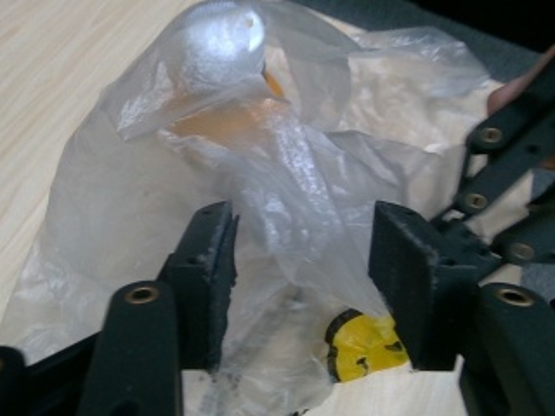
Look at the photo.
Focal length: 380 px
Of the two, the surface at (515,167) and the surface at (162,340), the one nearest the camera is the surface at (162,340).
The scene depth at the surface at (366,368) is 23 cm.
Along the camera's viewing axis, the surface at (30,115) is 30 cm out.
From the lens, the surface at (47,252) is about 25 cm away.
The direct distance between the surface at (510,136) and the surface at (30,115) works out to 34 cm.
Of the surface at (52,396) and the surface at (510,136), nearest the camera position is the surface at (52,396).
The surface at (47,252) and the surface at (162,340) sit about 24 cm from each other.
